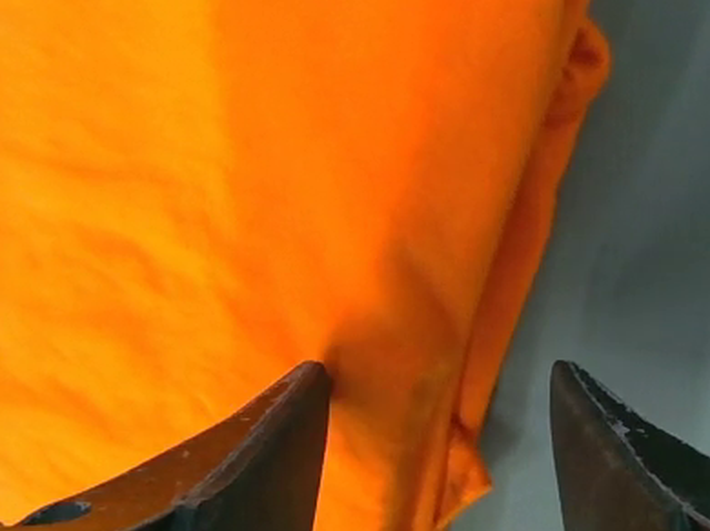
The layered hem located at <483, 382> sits 1.2 centimetres from the gripper's fingertips.
